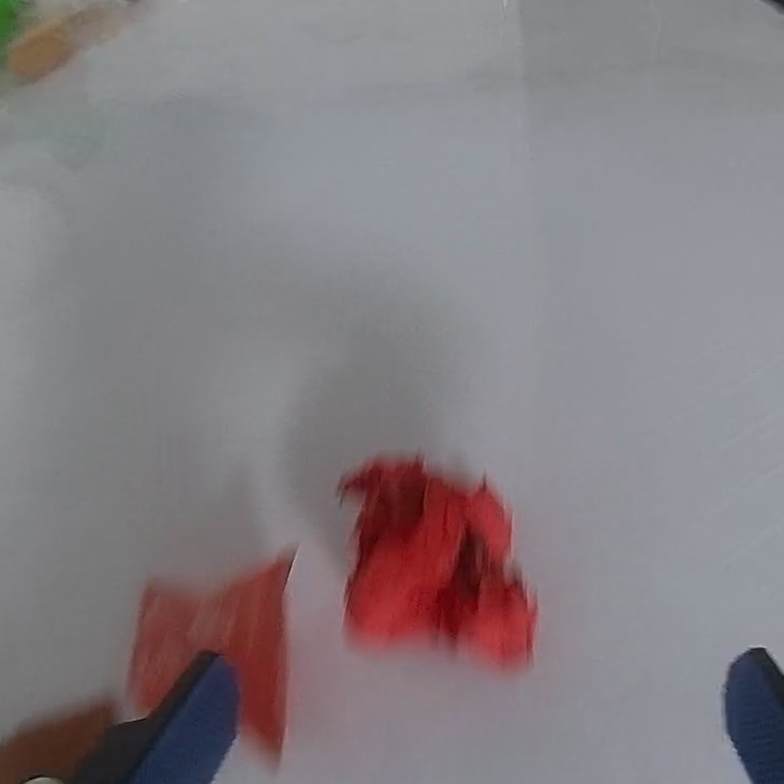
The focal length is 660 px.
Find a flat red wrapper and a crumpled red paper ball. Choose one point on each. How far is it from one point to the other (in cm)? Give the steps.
Flat red wrapper: at (212, 632), depth ≈ 16.4 cm
Crumpled red paper ball: at (440, 568), depth ≈ 15.5 cm
Offset across the image ≈ 6.5 cm
Depth offset = 16.4 - 15.5 = 0.9 cm
Distance = √(offset across the image² + depth offset²) = √(6.5² + 0.9²) = 6.6 cm
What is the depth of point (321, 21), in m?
0.36
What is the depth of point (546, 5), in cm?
34.8
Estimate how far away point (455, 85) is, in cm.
30.7
